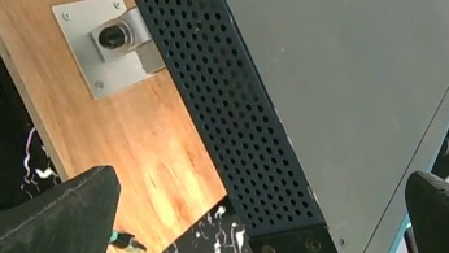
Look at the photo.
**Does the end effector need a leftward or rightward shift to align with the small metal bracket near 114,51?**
left

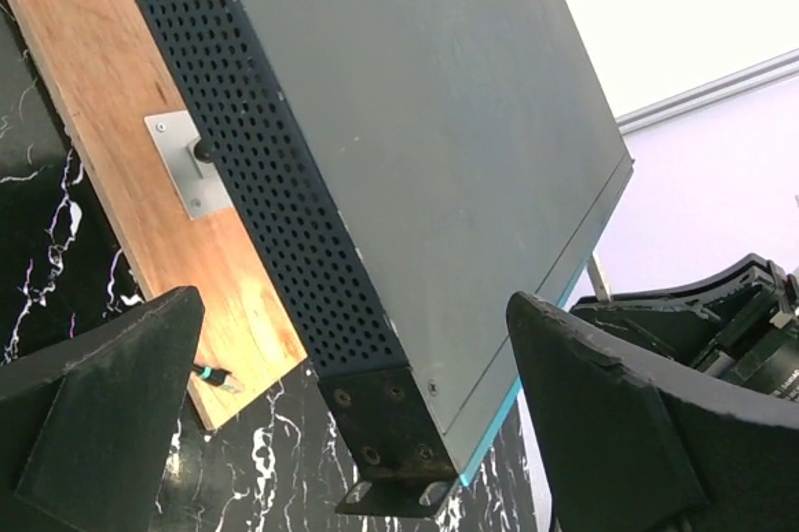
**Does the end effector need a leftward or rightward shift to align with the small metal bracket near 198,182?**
left

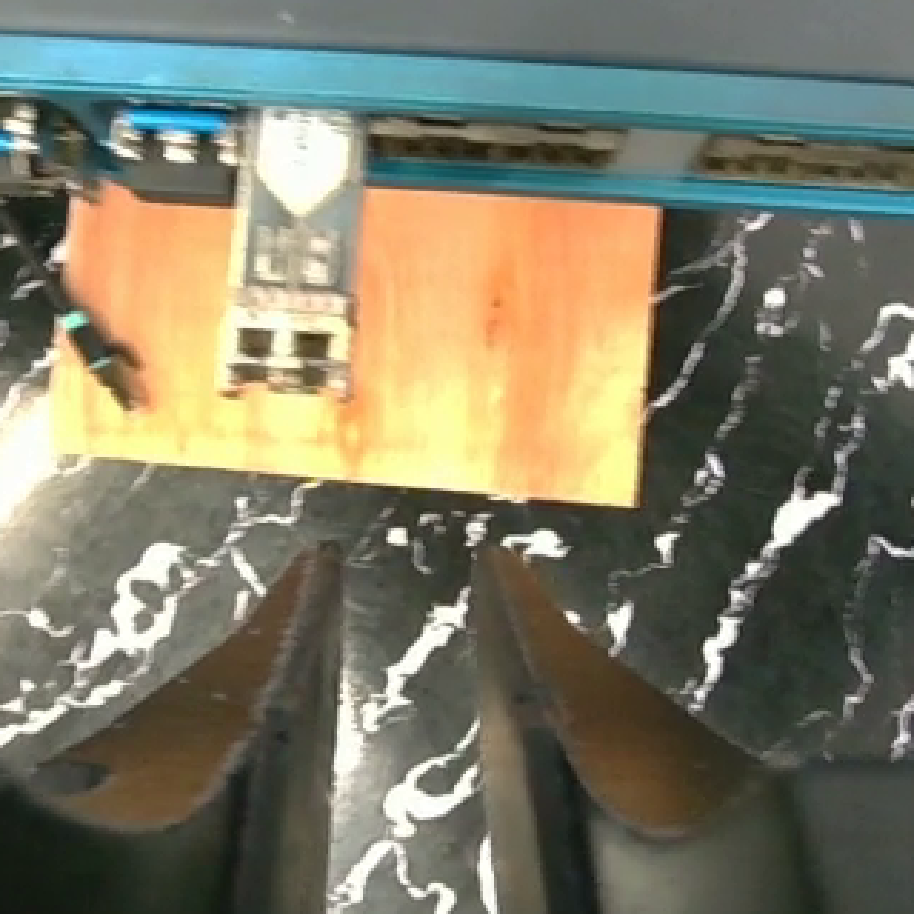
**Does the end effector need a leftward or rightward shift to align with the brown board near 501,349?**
right

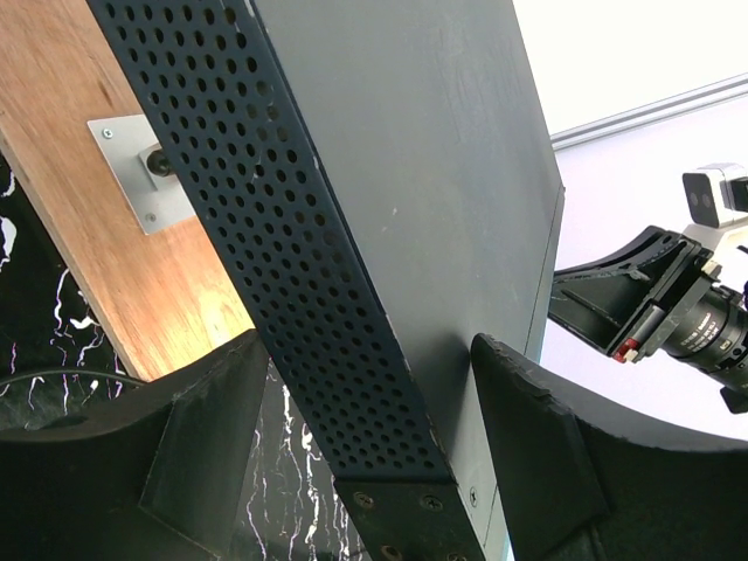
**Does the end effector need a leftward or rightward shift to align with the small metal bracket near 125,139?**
left

